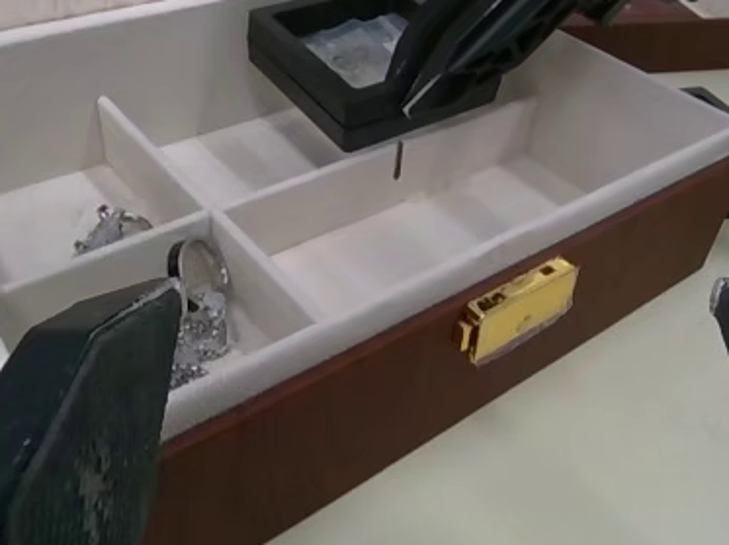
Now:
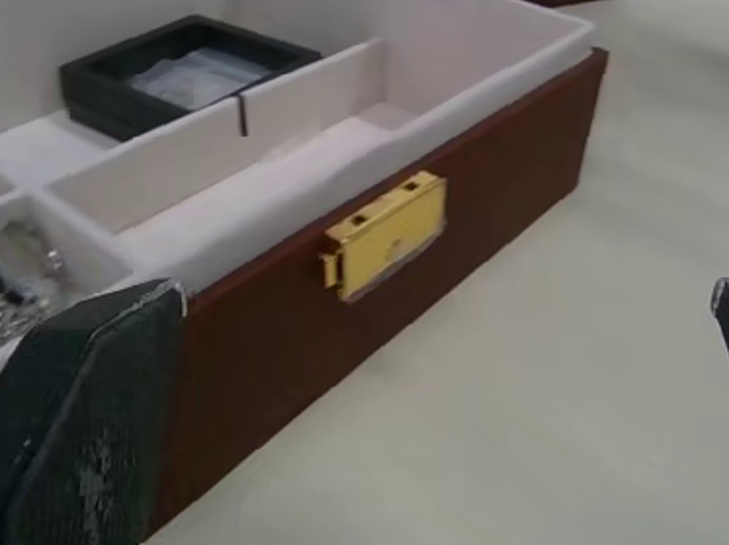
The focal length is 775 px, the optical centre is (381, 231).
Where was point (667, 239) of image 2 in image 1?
out of view
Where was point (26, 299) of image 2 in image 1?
[200, 308]
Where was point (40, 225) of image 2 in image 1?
[217, 245]
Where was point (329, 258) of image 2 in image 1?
[466, 327]
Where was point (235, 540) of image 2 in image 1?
out of view
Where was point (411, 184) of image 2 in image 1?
[548, 268]
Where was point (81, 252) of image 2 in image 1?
[248, 275]
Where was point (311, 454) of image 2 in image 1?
[422, 488]
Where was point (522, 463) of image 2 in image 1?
[610, 534]
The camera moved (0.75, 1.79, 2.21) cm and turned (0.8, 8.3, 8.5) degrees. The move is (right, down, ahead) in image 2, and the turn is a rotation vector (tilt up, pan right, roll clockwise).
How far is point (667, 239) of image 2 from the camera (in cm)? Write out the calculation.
Match in image 1: out of view, so can't triangulate
Estimated depth ≈ 24.6 cm
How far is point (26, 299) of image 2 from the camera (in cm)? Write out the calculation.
Match in image 1: (200, 308)
Lens distortion: small
With the camera's turn undone = (200, 308) rotated by (-0.8, -8.3, -8.5) degrees = (92, 358)
Disparity in x = 92 − 26 = 66 px
Pixels from centre = 92 − 381 = -289 px
Depth = (focal length × move right − pixels from centre × move ahead) ÷ disparity = (775 × 0.75 − (-289) × 2.21) ÷ 66 = (581.25 − (-638.69)) ÷ 66 = 1219.94 ÷ 66 = 18.5 cm
